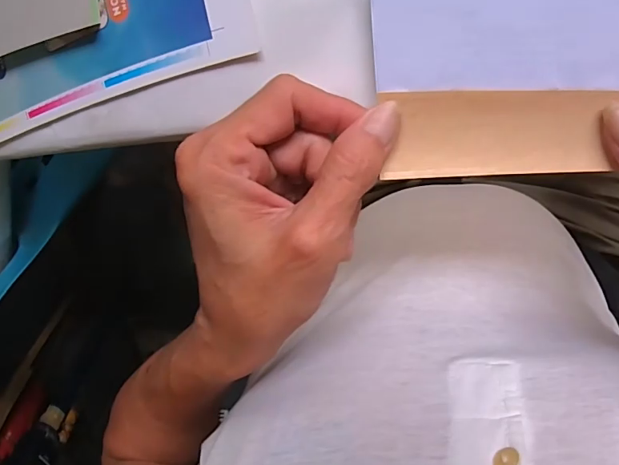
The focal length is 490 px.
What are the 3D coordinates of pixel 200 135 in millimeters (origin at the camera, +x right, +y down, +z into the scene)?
(-43, -36, 184)

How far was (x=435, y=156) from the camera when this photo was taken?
0.191 metres

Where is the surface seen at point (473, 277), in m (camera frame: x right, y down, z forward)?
(0.102, 0.029, 0.295)

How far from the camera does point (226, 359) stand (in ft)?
0.712

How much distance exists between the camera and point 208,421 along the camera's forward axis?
0.279m

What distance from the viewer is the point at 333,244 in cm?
17.8

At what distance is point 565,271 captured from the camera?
0.332m

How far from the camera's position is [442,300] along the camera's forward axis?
0.280m

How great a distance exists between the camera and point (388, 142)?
7.30 inches

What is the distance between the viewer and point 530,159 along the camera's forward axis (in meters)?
0.184

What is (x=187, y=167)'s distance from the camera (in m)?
0.182

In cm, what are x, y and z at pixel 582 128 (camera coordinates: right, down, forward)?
(11.1, -4.3, 17.8)
